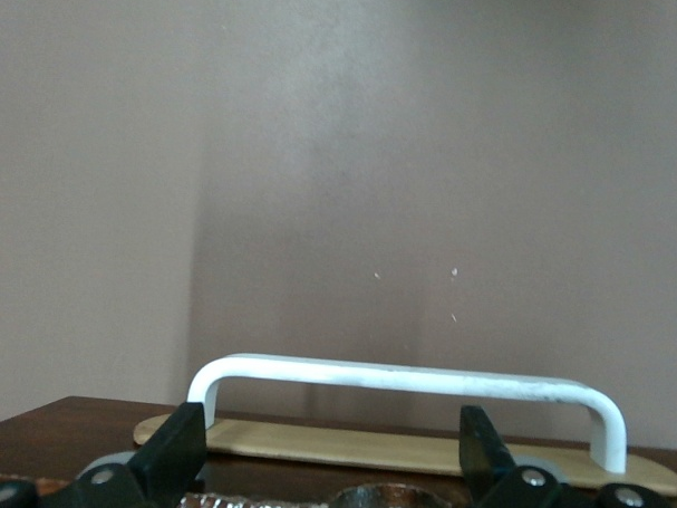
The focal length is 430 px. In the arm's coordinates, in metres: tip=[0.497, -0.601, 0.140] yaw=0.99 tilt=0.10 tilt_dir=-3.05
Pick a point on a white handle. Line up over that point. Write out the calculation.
White handle: at (608, 443)
Spot straight below the gripper: (360, 349)
Error right in the picture ≈ 0.111 m
Error up in the picture ≈ -0.014 m
Picture right, in the arm's axes = (cos(yaw), sin(yaw)) = (cos(0.99), sin(0.99)) = (0.549, 0.836)
Picture up, in the arm's axes = (-sin(yaw), cos(yaw)) = (-0.836, 0.549)
Move = error right · picture right + error up · picture up = 0.111 · (0.549, 0.836) + (-0.014) · (-0.836, 0.549) = (0.073, 0.085) m
Target = tip + move = (0.497, -0.601) + (0.073, 0.085) = (0.570, -0.516) m
Length of the move = √(0.073² + 0.085²) = 0.112 m
Lined up before the move (within 0.02 m)? 0.112 ≥ 0.02, so no
